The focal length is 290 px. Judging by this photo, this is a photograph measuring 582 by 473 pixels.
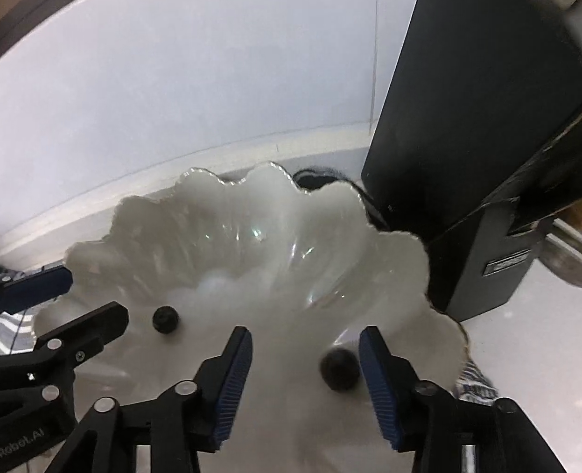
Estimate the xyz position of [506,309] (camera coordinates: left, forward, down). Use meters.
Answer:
(-0.181, 0.188, 0.059)

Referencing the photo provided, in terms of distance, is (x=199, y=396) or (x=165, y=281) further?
(x=165, y=281)

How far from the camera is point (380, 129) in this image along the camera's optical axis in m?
0.204

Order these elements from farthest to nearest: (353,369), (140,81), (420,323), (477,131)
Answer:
(140,81) → (353,369) → (420,323) → (477,131)

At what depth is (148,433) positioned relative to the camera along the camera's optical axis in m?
0.060

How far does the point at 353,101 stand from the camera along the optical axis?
0.803ft

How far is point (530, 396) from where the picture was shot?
13.7 centimetres

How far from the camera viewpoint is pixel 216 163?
0.860ft

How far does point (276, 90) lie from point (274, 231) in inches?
4.85

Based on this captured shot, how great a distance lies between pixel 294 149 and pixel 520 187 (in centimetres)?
20.6

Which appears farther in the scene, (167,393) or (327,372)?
(327,372)

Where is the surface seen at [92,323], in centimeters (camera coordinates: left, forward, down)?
(9.4, 10.7, 3.8)

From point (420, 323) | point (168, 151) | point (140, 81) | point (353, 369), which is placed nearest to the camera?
point (420, 323)

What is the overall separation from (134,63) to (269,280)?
21.0cm

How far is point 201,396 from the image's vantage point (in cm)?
7.1

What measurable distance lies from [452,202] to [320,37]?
17.0 centimetres

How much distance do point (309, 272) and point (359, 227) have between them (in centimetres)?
5.1

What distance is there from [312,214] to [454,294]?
0.111 m

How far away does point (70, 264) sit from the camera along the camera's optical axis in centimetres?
17.9

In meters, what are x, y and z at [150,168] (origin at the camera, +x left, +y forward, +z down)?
(0.139, 0.256, -0.069)

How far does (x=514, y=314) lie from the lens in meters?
0.183

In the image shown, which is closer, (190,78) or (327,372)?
(327,372)

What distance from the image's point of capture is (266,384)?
0.172 meters
